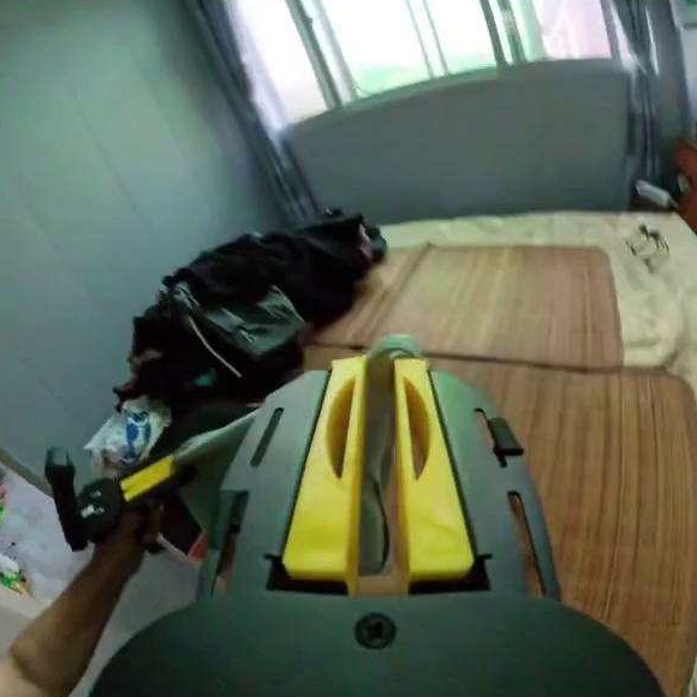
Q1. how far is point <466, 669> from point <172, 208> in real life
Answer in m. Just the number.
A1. 2.466

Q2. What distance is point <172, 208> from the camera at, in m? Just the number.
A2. 1.964

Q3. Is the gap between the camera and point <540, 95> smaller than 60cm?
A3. no

